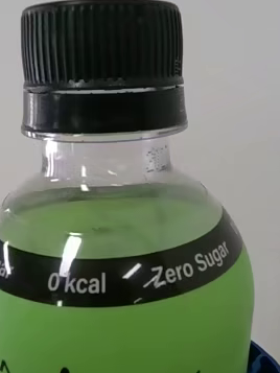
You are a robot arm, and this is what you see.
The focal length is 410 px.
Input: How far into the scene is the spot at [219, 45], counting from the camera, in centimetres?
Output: 22.1cm
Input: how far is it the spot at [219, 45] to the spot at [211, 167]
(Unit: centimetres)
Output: 6.9cm
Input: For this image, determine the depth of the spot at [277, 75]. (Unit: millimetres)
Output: 212mm
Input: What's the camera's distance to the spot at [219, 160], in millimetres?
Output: 244mm
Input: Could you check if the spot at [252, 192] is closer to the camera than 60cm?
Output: yes
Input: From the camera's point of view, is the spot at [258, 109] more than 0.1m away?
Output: yes
